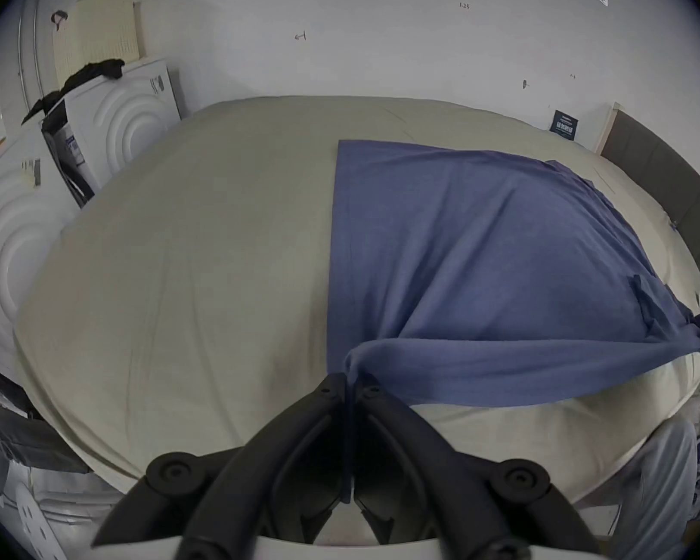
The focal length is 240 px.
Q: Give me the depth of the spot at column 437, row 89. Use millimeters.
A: approx. 770 mm
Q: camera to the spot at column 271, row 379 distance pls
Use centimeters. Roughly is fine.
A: approx. 17 cm
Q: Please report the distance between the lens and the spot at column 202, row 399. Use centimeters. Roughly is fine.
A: approx. 16 cm
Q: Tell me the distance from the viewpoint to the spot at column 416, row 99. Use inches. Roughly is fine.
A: approx. 29 in
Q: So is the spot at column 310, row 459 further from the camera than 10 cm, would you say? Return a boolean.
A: false
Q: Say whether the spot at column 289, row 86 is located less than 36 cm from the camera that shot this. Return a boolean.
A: false
